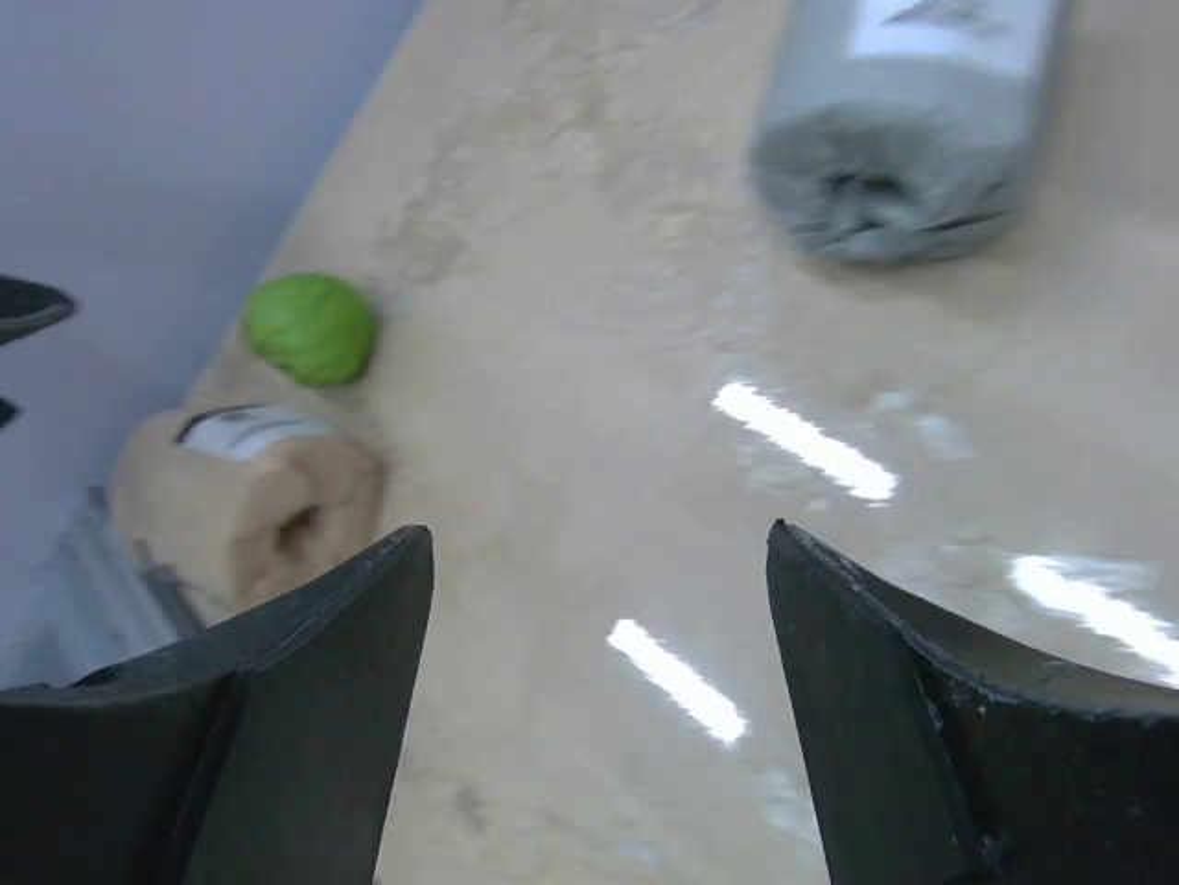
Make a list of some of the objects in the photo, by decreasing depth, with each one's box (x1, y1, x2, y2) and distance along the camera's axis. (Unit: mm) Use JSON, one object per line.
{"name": "green ball", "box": [243, 273, 379, 387], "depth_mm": 432}
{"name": "beige rolled towel", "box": [109, 406, 383, 623], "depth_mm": 362}
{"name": "gray rolled towel", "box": [752, 0, 1072, 264], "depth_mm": 243}

